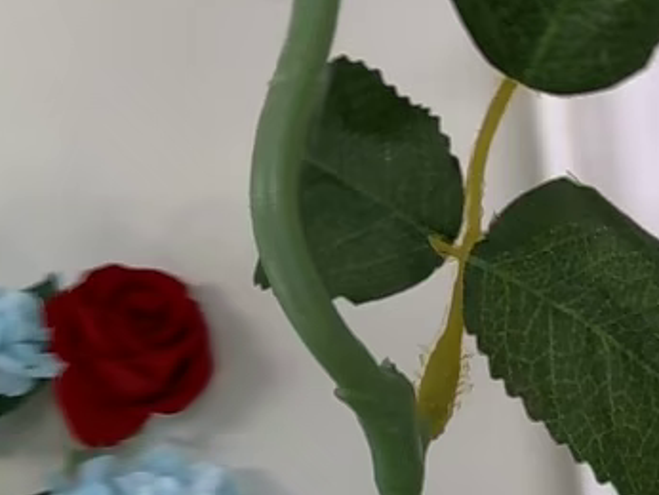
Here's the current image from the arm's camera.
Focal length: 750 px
If you were moving the red flower seen at [124, 347] instead, would you move it left or right, as the camera sees it, to put it dead centre?
A) right B) left
Answer: A
If a card slides sideways across the lens and the red flower seen at [124, 347] is still visible after the blue flower seen at [8, 339] is hidden, which side did the card come from, left or right?
A) right B) left
Answer: B
